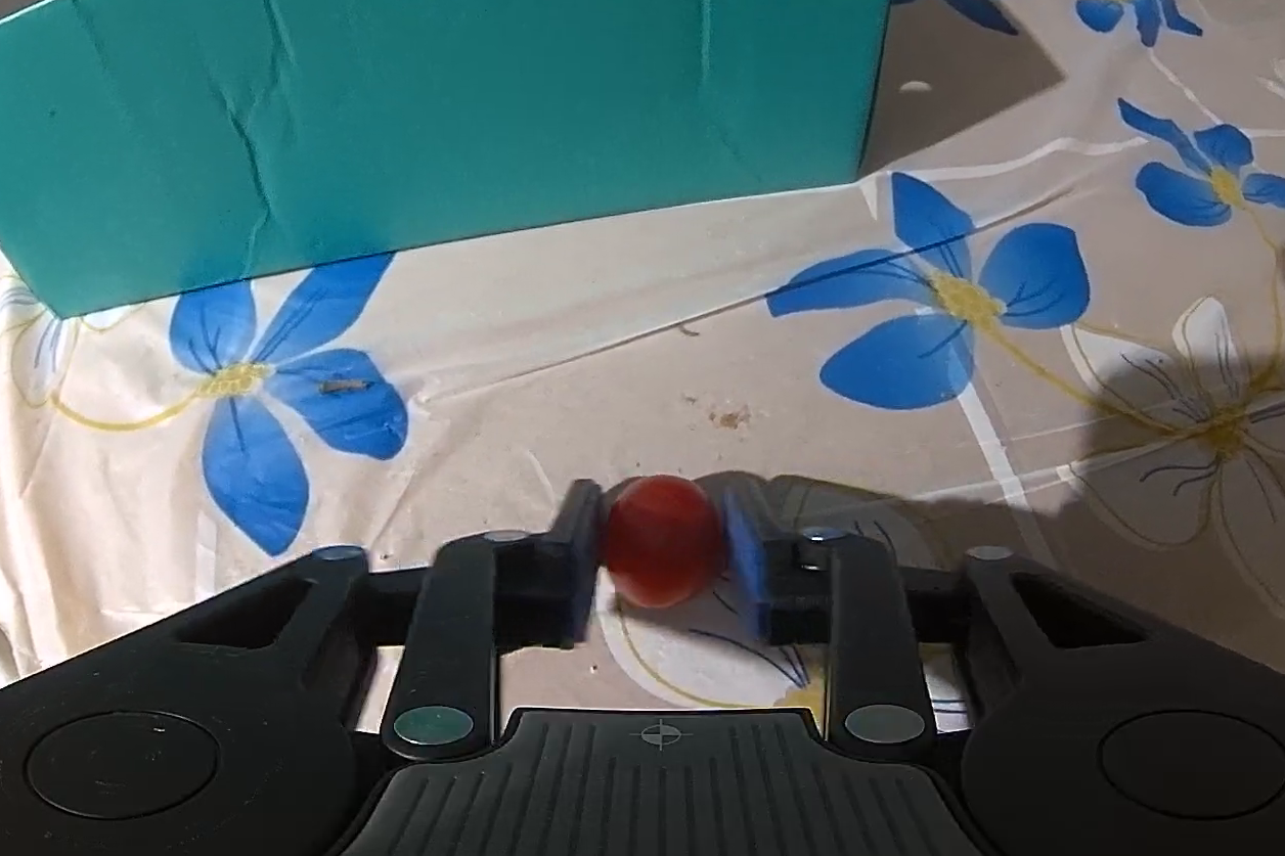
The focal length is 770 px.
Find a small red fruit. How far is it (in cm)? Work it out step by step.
Position in the image: (664, 536)
Edges: (632, 481), (690, 598)
Apparent span = √((690 - 632)² + (598 - 481)²) = 131 px
Actual span ≈ 2.4 cm
Distance from the camera = focal length × actual span / apparent span = 770 × 2.4 / 131 = 14.1 cm
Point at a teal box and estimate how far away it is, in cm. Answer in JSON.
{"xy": [391, 9], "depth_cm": 16.1}
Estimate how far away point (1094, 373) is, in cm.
19.2
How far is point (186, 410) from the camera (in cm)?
18.8
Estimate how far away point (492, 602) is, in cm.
8.3
